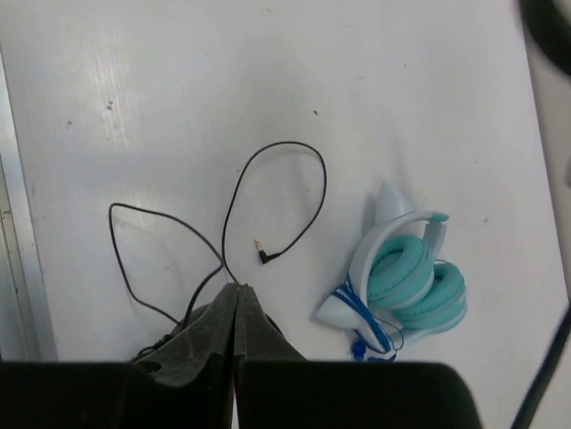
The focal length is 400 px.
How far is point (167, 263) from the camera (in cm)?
39.1
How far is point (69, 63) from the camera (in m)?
0.368
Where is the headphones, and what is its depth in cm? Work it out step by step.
Position in the image: (400, 275)
Opposite edges: (352, 261), (463, 318)
Size in the image = sqrt((463 - 352)^2 + (318 - 261)^2) = 125 px
Physical size: about 13.5 cm
Distance from the camera = focal length * physical size / size in the image = 400 * 13.5 / 125 = 43.2 cm
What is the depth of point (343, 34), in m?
0.480
